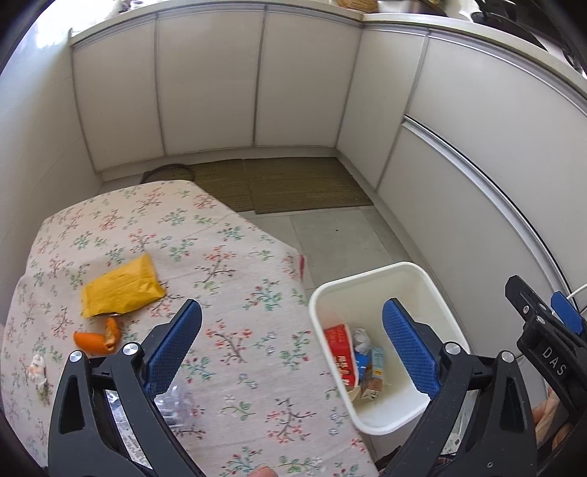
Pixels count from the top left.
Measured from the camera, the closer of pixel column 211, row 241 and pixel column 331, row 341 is pixel column 211, row 241.
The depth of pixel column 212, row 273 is 298 mm.
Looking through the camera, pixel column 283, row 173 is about 961 mm away.
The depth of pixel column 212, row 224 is 365 mm.
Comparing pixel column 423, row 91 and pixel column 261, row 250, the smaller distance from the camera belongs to pixel column 261, row 250.
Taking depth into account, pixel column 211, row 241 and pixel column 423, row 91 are 672 mm apart.
